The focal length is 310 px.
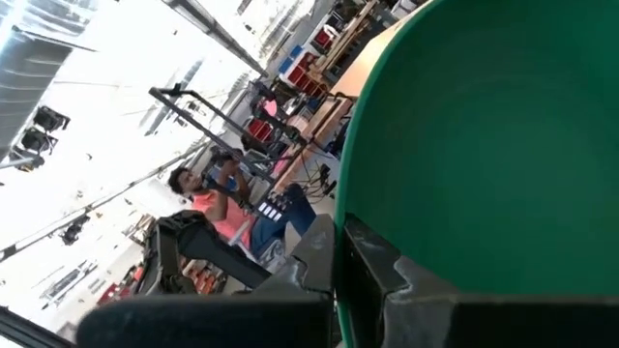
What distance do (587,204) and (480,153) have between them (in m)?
0.061

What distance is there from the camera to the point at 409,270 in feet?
0.213

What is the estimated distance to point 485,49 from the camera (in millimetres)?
152

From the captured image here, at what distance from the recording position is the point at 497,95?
0.159m

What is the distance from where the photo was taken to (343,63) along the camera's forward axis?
16.133 ft

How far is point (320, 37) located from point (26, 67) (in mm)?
3912

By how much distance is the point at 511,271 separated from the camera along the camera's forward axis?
6.08 inches

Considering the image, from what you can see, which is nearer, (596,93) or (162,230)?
(596,93)

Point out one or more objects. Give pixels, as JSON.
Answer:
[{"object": "person", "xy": [209, 197]}]

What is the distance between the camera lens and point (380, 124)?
13.6 centimetres

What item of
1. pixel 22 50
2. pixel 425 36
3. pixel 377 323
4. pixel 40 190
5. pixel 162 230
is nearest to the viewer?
pixel 377 323

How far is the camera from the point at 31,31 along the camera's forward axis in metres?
2.085

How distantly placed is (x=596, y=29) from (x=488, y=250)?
11.8cm

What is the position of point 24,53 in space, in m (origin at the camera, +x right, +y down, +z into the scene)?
(-1.962, -0.826, 2.166)

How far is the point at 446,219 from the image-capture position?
6.04 inches

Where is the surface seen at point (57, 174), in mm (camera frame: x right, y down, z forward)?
(-3207, 17, 3996)

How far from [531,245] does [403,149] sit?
83 mm

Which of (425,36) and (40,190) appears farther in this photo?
(40,190)
